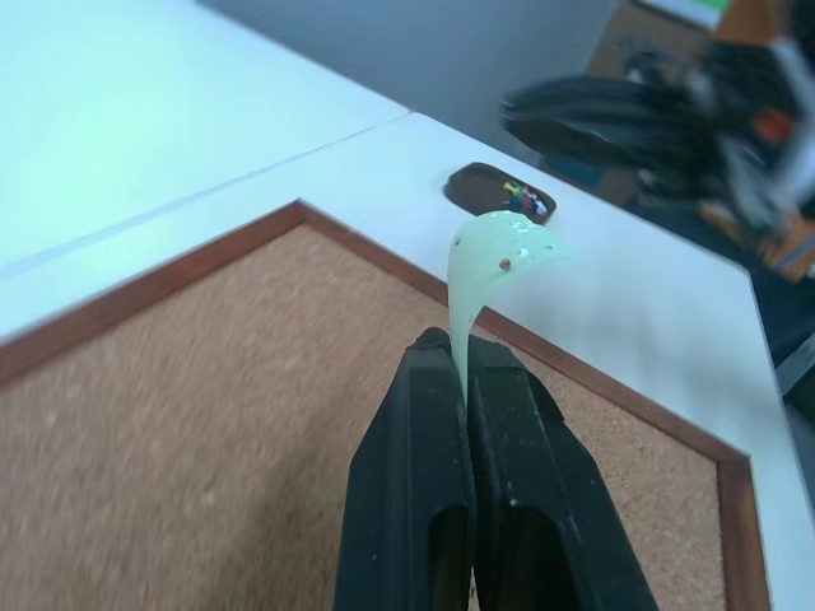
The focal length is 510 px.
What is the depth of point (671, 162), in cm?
19.2
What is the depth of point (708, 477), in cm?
24.3
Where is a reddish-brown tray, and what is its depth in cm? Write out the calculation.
Location: (499, 194)
Endpoints: (452, 174), (545, 221)
Span in pixels = √((545 - 452)² + (221 - 174)²) = 104 px
True span ≈ 9.1 cm
Distance from the camera = focal length × true span / span in pixels = 510 × 9.1 / 104 = 44.6 cm
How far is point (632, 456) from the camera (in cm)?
23.7
